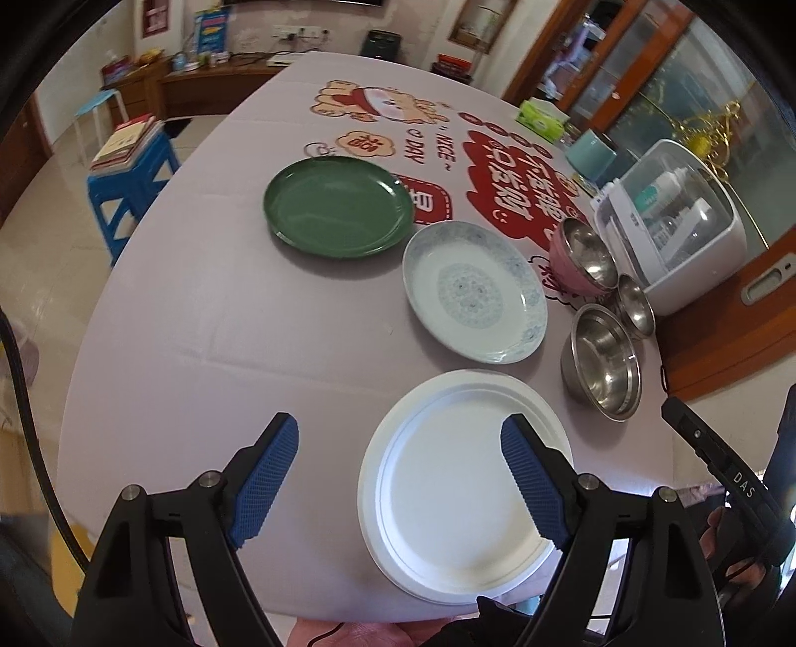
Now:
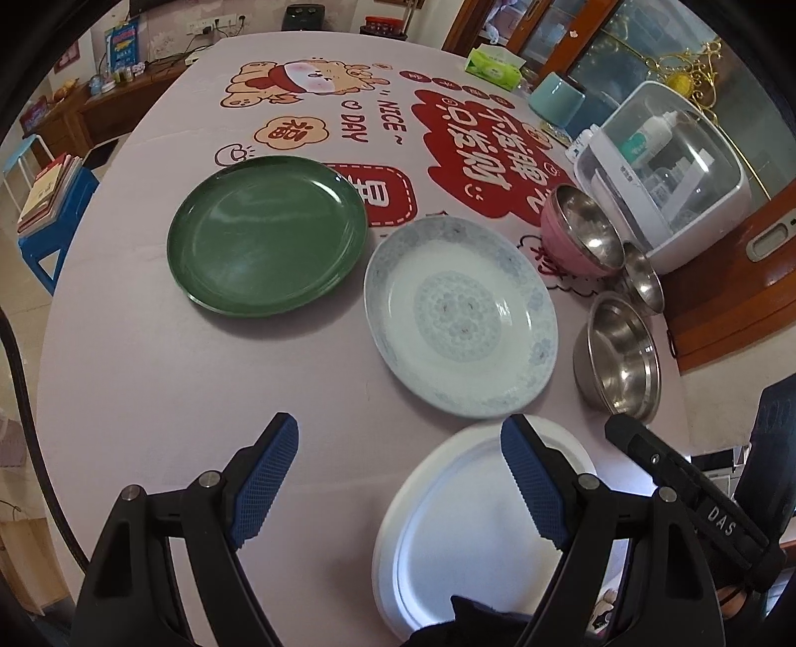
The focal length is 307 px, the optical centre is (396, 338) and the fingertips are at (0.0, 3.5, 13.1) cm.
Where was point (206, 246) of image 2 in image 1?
[292, 202]
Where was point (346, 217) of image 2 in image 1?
[397, 207]
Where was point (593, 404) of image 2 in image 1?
[578, 398]
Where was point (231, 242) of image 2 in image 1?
[311, 206]
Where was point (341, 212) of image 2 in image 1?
[394, 203]
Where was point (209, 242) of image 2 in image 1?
[295, 201]
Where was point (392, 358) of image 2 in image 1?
[416, 307]
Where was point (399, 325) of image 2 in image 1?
[424, 289]
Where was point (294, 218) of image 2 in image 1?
[359, 202]
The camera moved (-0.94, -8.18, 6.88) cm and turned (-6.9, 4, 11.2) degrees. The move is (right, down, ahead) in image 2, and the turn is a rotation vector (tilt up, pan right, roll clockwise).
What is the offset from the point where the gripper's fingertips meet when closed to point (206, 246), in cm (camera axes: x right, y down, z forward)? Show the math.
In image 1: (292, 202)
Lens distortion: noticeable, but triangulation still works here
Without the rotation = (292, 202) rotated by (6.9, -4, -11.2) degrees = (230, 178)
Disparity in y = 178 - 246 = -68 px
Pixels from centre = 178 - 338 = -160 px
Depth = (focal length * move down - pixels from centre * move ahead) / disparity = (307 * (-8.18) - (-160) * 6.88) / (-68) = (-2511.26 - (-1100.8)) / (-68) = -1410.46 / (-68) = 20.7 cm
Right of the camera: about -15.5 cm
Down from the camera: about -7.5 cm
From the fingertips = (right, down, depth) - fingertips = (-15.5, -7.5, 20.7) - (0.0, 3.5, 13.1) = (-15.5, -11.0, 7.6) cm
If I closed now, would that point be between the fingertips? no
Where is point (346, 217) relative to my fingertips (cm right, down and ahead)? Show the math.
In image 1: (397, 207)
Lens distortion: small
Without the rotation = (397, 207) rotated by (6.9, -4, -11.2) degrees = (344, 165)
Disparity in y = 165 - 217 = -52 px
Pixels from centre = 165 - 338 = -173 px
Depth = (focal length * move down - pixels from centre * move ahead) / disparity = (307 * (-8.18) - (-173) * 6.88) / (-52) = (-2511.26 - (-1190.24)) / (-52) = -1321.02 / (-52) = 25.4 cm
Right of the camera: about -4.5 cm
Down from the camera: about -10.7 cm
From the fingertips = (right, down, depth) - fingertips = (-4.5, -10.7, 25.4) - (0.0, 3.5, 13.1) = (-4.5, -14.2, 12.3) cm
If I closed now, would that point be between the fingertips? no
